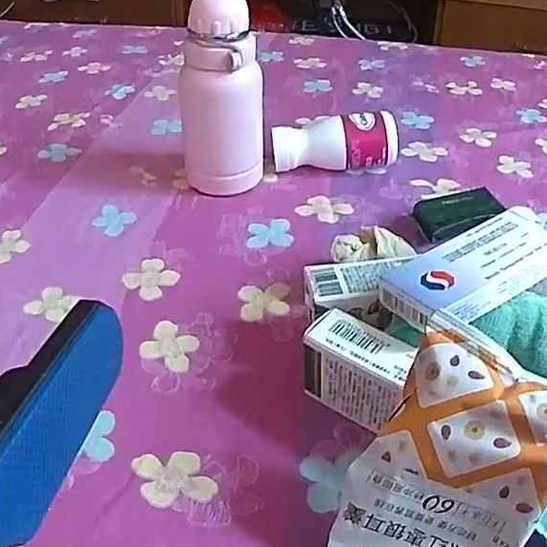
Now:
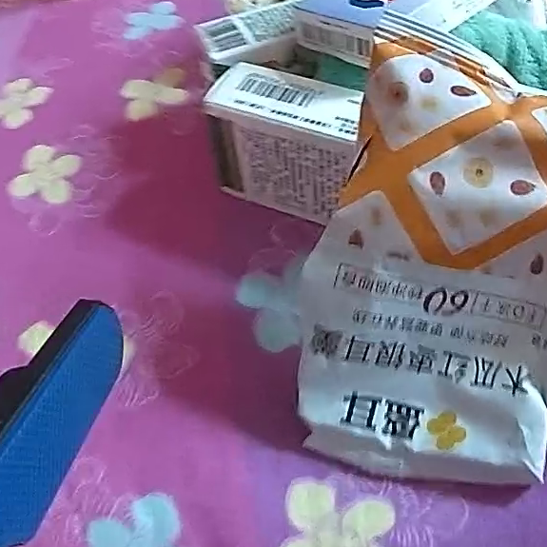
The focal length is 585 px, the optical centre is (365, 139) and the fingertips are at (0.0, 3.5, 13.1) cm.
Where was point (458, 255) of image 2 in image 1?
[451, 478]
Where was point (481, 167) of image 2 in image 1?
[477, 427]
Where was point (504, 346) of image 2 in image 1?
[473, 540]
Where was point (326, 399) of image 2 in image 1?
out of view
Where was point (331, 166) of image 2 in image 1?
[385, 397]
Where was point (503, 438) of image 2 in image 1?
out of view
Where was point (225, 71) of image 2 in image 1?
[323, 313]
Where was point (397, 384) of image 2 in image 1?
out of view
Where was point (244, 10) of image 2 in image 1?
[344, 260]
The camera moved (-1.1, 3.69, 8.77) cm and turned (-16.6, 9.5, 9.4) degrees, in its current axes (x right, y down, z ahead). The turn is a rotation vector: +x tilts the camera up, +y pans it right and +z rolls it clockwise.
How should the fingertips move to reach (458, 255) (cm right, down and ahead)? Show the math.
In image 1: (451, 478)
Lens distortion: too large to triangulate
Depth by eye: about 15.5 cm
Right of the camera = (x - centre x) * depth / focal length = (458 - 365) * 15.5 / 585 = 2.5 cm
Down from the camera = (y - centre y) * depth / focal length = (255 - 139) * 15.5 / 585 = 3.1 cm
Offset = (right, down, depth) - fingertips = (2.5, 3.1, 15.5) - (0.0, 3.5, 13.1) = (2.5, -0.4, 2.4) cm
Between the fingers? no
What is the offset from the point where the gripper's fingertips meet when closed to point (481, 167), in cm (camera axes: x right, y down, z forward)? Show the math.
In image 1: (477, 427)
Lens distortion: too large to triangulate
Depth by eye: about 15.5 cm
Right of the camera = (x - centre x) * depth / focal length = (481 - 365) * 15.5 / 585 = 3.1 cm
Down from the camera = (y - centre y) * depth / focal length = (167 - 139) * 15.5 / 585 = 0.7 cm
Offset = (right, down, depth) - fingertips = (3.1, 0.7, 15.5) - (0.0, 3.5, 13.1) = (3.1, -2.8, 2.4) cm
Between the fingers? no
